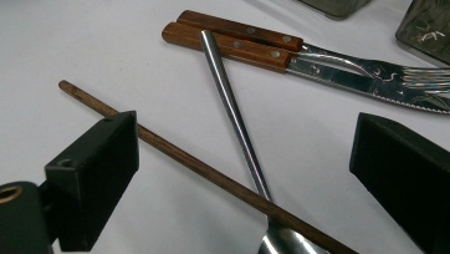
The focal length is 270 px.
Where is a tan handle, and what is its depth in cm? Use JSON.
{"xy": [221, 26], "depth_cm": 20.0}
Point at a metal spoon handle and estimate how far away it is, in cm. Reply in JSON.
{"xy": [213, 55], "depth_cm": 18.6}
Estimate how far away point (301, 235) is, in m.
0.114
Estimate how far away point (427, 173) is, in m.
0.065
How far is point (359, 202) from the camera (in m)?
0.123
